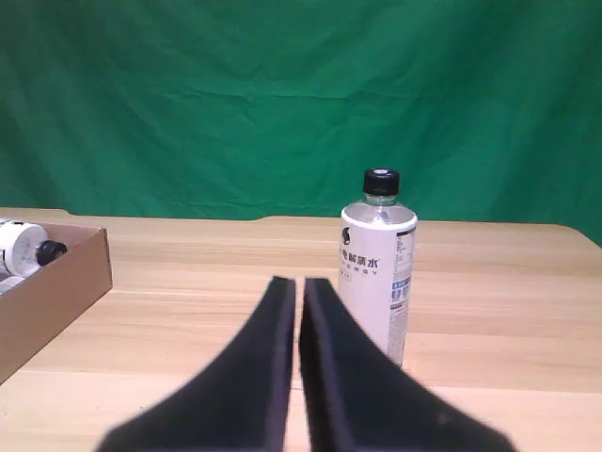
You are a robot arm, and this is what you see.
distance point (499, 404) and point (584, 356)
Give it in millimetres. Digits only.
130
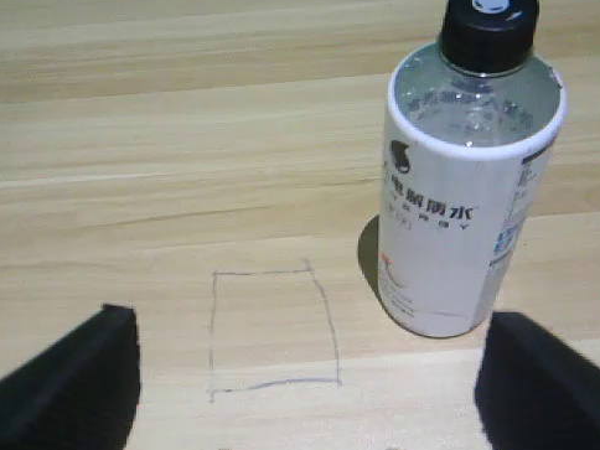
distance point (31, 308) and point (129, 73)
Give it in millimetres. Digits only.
205
